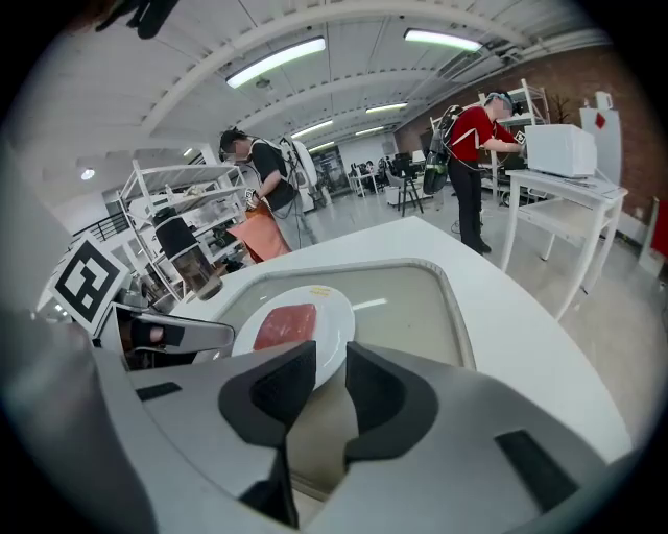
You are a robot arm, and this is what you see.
Depth order question: does the meat at pixel [284, 326] come after the spot at [206, 148] going away from the camera?
Nope

Depth order question: does the spot at [409, 196] come after the spot at [438, 239] going away from the camera?
Yep

Depth order question: does the spot at [447, 238] come after the spot at [366, 158] going away from the camera?
Nope

Depth order question: does the spot at [453, 331] come after the spot at [294, 152] going away from the camera?
Nope

